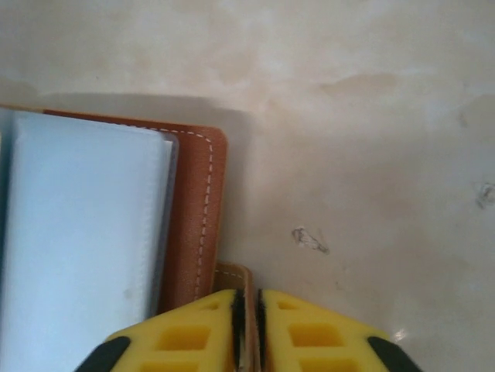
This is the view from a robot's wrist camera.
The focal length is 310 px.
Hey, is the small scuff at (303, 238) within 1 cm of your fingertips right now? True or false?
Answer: false
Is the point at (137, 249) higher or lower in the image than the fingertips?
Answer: higher
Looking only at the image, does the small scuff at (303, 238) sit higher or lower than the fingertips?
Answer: higher
